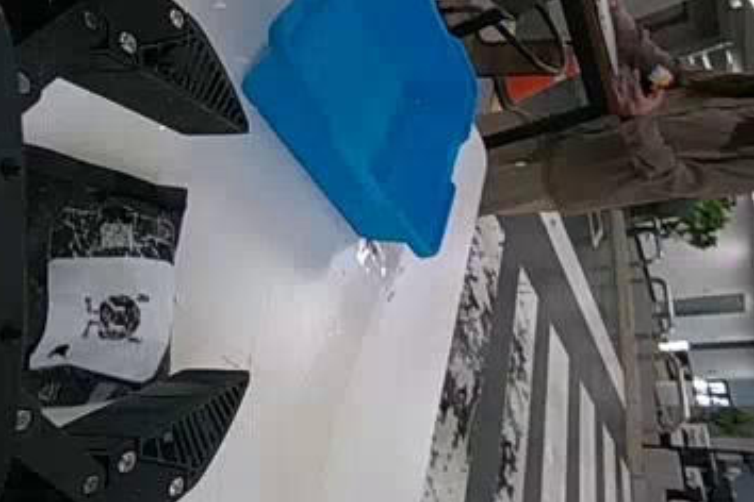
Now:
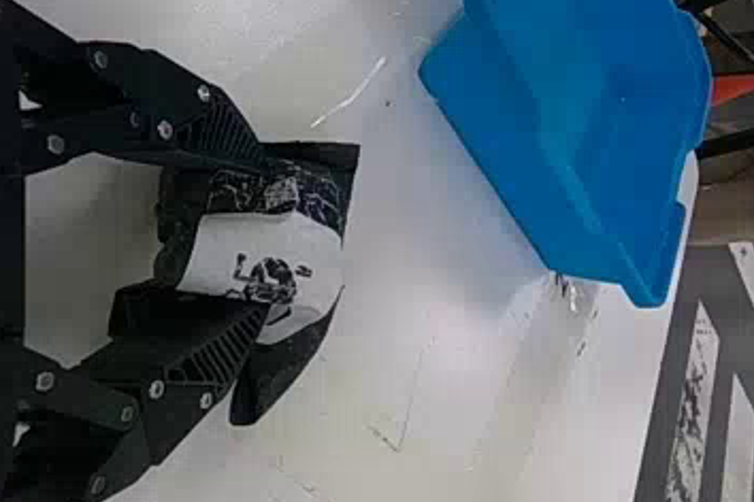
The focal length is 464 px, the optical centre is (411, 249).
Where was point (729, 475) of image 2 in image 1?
[550, 406]
